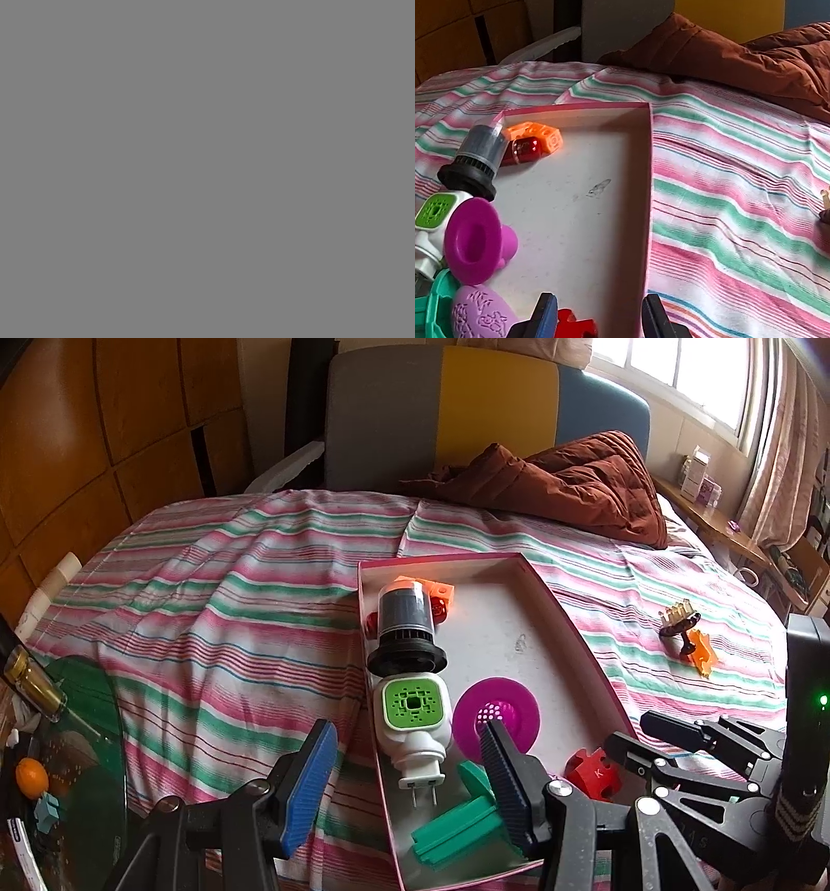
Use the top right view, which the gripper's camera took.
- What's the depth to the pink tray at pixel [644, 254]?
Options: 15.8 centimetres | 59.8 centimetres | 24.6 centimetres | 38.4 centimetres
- 15.8 centimetres
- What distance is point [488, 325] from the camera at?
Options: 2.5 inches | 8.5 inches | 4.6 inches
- 4.6 inches
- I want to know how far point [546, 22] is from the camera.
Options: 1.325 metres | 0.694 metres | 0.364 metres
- 1.325 metres
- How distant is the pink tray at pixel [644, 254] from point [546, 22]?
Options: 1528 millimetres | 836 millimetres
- 1528 millimetres
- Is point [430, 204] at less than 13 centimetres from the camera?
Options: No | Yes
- No
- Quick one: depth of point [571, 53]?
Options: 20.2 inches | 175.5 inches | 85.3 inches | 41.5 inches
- 41.5 inches
